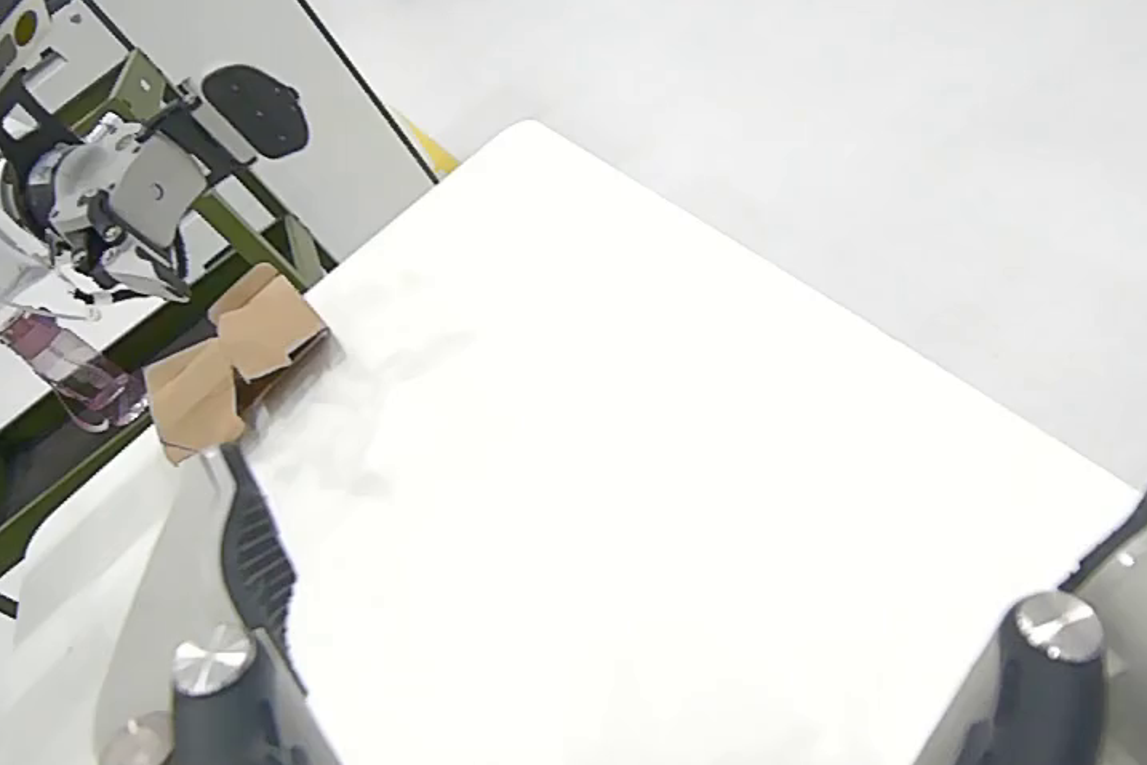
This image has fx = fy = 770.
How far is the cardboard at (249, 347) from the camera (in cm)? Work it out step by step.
Physical size ≈ 15.1 cm
Edges: (159, 435), (301, 298)
Apparent size = √((301 − 159)² + (435 − 298)²) = 197 px
Distance = focal length × physical size ÷ apparent size = 770 × 15.1 ÷ 197 = 59.0 cm
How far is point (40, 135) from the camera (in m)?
0.382
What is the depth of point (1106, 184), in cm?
118.5
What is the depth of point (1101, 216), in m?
1.151
